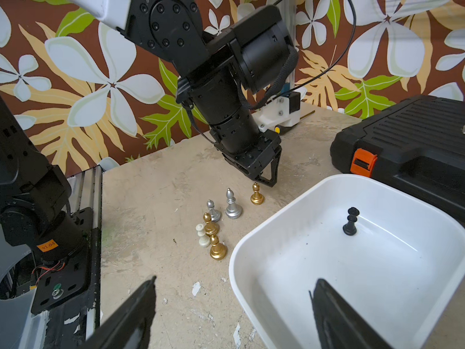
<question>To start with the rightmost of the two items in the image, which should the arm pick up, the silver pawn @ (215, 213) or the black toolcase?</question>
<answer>the black toolcase</answer>
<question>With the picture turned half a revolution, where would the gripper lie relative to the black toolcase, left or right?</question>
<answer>right</answer>
